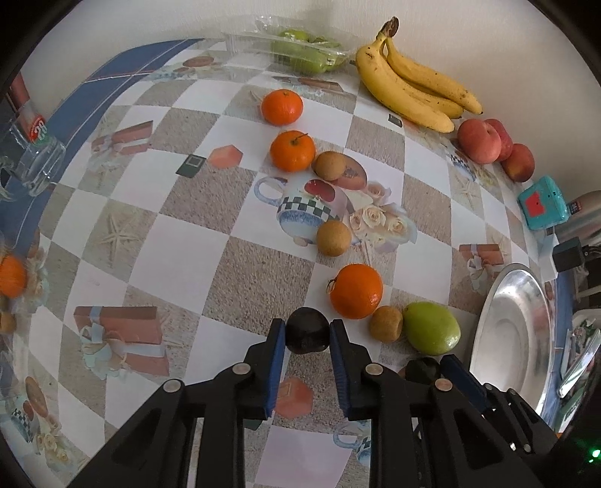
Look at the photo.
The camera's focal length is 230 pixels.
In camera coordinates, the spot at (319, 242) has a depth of 16.1cm.
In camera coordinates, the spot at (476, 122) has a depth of 21.8cm.
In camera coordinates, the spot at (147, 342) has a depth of 13.0cm.
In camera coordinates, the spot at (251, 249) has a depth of 16.4cm.
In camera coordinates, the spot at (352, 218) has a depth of 18.6cm.
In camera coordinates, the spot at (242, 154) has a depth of 18.4cm.
